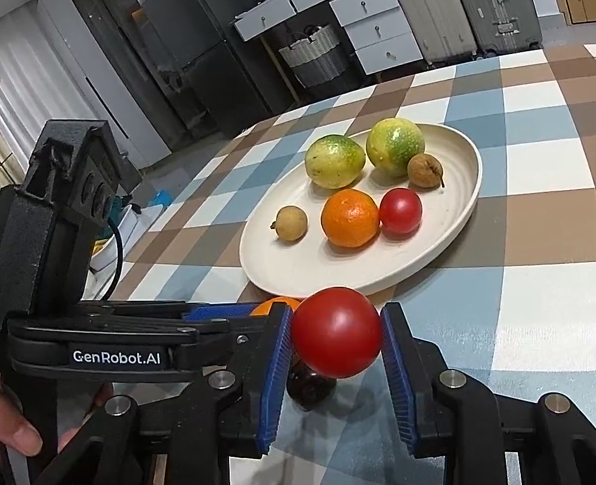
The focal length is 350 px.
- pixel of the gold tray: gold tray not found
